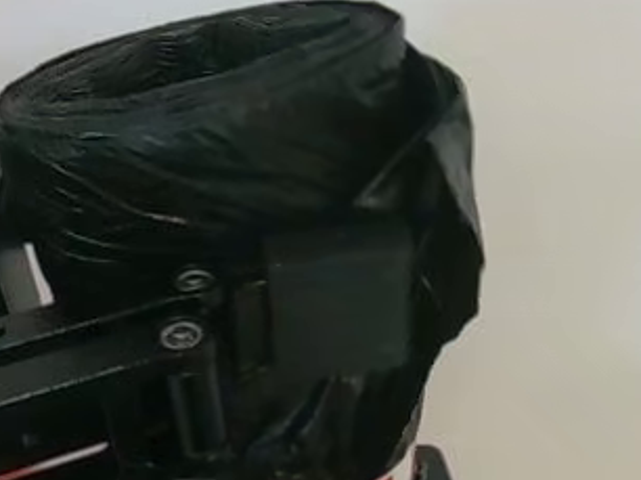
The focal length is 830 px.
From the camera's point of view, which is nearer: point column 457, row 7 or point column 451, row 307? point column 451, row 307
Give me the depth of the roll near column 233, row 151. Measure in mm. 86 millimetres
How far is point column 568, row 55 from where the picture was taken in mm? 222 millimetres
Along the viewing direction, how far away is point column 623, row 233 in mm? 238 millimetres
